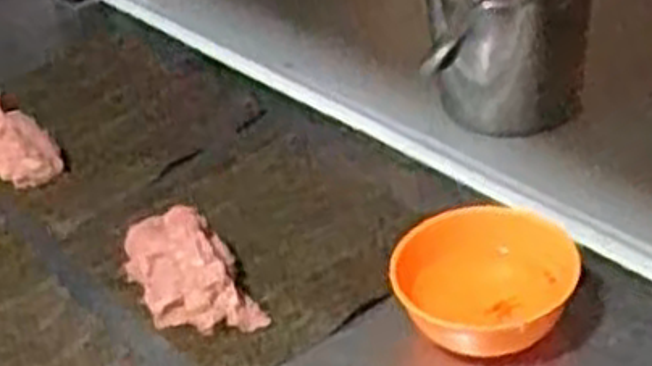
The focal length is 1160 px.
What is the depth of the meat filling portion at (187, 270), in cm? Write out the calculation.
Opposite edges: (172, 206), (246, 333)
Actual size ≈ 9.2 cm
Size in the image = sqrt((246 - 172)^2 + (333 - 206)^2) = 147 px
Distance from the camera = focal length * actual size / size in the image = 1160 * 9.2 / 147 = 72.6 cm
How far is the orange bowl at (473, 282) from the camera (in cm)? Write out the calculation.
Opposite edges: (388, 279), (580, 279)
Actual size ≈ 11.2 cm
Size in the image = 580 - 388 = 192 px
Distance from the camera = focal length * actual size / size in the image = 1160 * 11.2 / 192 = 67.7 cm
